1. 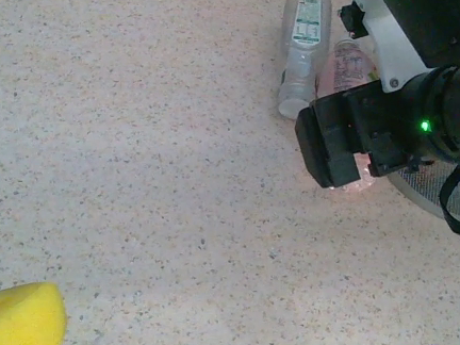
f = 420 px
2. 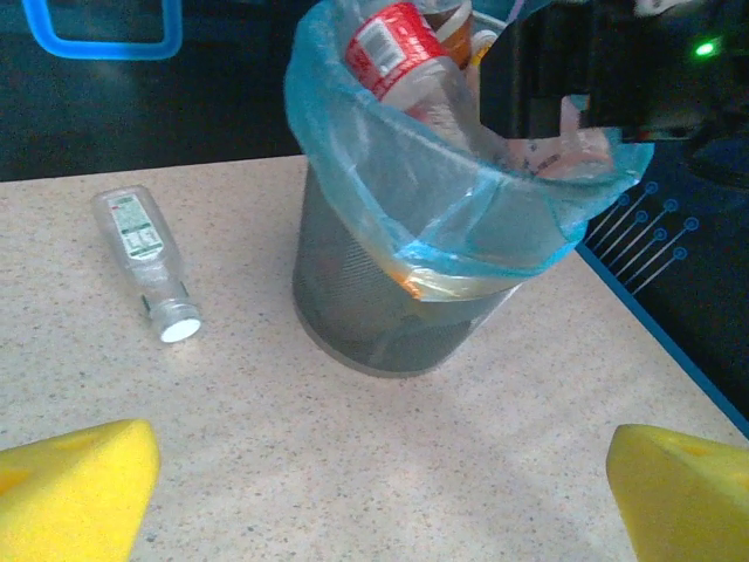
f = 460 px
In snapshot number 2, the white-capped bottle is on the left.
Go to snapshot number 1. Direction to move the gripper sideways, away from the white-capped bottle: left.
